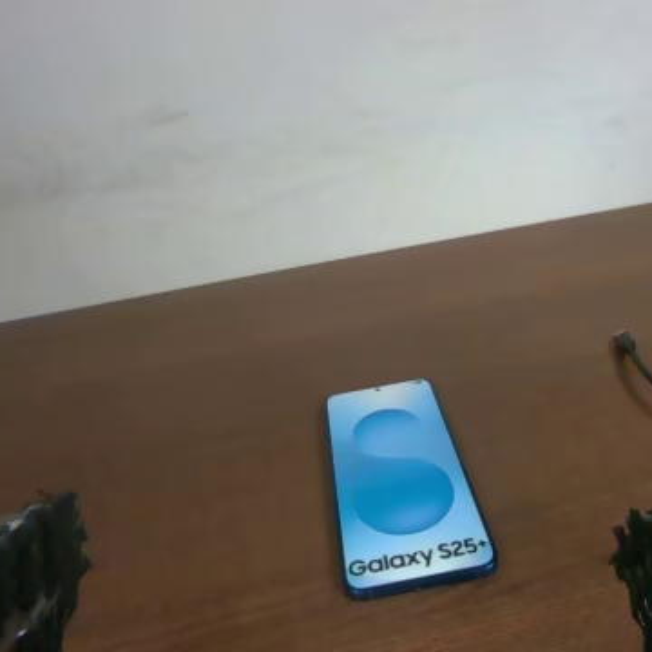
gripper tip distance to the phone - 220 mm
